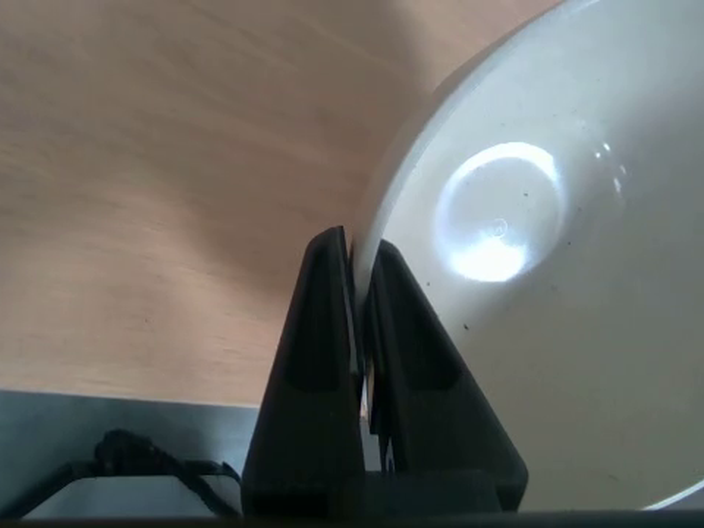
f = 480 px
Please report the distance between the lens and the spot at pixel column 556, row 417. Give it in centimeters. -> 15.7 centimeters
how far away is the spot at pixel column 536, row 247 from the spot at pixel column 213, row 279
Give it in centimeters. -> 11.3 centimeters
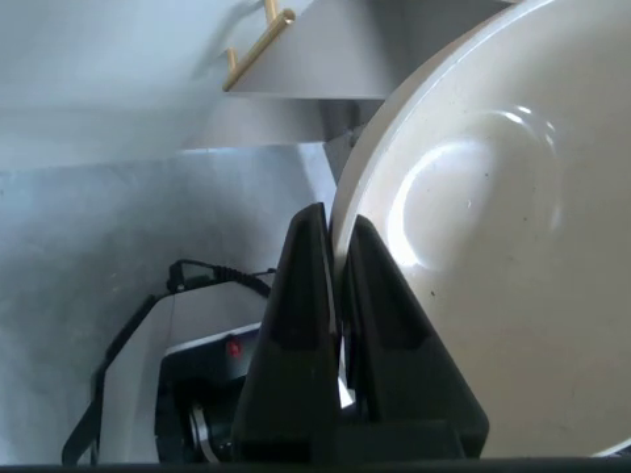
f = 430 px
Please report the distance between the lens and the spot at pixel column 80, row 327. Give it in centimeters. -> 85.1 centimeters
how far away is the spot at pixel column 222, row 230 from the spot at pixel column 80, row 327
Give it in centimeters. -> 36.1 centimeters
